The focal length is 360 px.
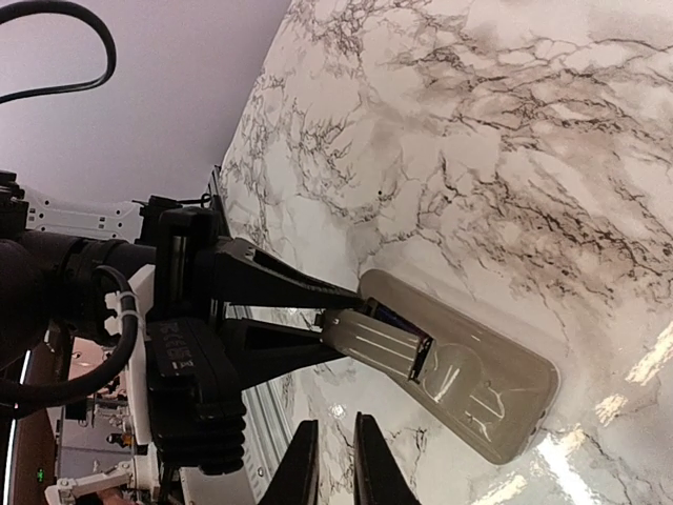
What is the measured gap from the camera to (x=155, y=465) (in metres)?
0.831

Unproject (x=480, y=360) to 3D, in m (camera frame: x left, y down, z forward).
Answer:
(-0.062, 0.045, 0.134)

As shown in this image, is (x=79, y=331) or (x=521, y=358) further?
(x=79, y=331)

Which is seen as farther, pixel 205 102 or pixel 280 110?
pixel 205 102

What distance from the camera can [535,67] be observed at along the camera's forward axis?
148 mm

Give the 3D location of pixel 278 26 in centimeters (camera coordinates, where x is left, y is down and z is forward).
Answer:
(9.6, -42.7, 60.1)

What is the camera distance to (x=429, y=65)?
21.8cm

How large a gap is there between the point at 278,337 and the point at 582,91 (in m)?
0.203

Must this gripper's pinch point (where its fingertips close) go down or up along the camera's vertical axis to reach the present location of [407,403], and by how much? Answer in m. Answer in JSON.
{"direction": "down", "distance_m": 0.035}

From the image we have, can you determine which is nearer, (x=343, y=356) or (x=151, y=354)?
(x=151, y=354)

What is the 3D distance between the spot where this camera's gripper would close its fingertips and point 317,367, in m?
0.185

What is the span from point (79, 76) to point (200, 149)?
0.986 ft

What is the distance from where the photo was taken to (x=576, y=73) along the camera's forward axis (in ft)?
0.419

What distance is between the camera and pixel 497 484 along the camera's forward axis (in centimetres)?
12.9

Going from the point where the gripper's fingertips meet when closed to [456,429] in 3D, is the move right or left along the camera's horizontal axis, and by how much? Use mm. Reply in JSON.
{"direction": "right", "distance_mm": 53}

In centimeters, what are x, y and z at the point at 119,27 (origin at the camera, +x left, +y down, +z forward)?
(38.3, -40.7, 50.2)

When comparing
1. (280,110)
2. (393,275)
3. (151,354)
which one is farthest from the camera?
(280,110)

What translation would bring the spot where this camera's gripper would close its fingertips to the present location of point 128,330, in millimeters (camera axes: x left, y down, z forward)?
(59, -28, -3)

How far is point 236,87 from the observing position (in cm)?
64.4

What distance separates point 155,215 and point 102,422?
3.114m

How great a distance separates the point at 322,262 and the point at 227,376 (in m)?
0.208

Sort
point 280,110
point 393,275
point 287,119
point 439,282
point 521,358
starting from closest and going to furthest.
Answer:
1. point 521,358
2. point 439,282
3. point 393,275
4. point 287,119
5. point 280,110

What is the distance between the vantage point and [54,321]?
146 mm

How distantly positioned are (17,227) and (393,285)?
8.98 inches

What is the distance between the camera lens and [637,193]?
103 millimetres

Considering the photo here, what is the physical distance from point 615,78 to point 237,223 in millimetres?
484

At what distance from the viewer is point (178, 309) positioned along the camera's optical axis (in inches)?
6.00
